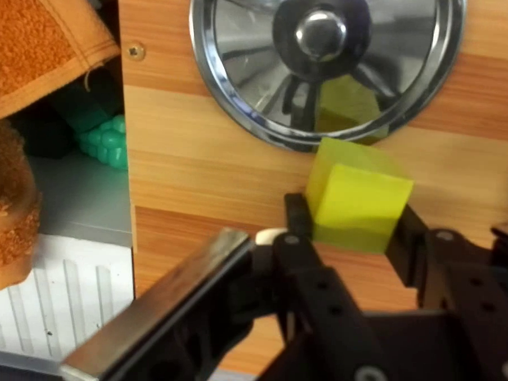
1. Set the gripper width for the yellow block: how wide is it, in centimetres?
3.9 cm
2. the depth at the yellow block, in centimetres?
14.6 cm
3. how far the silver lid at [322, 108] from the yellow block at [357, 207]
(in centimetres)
4.6 cm
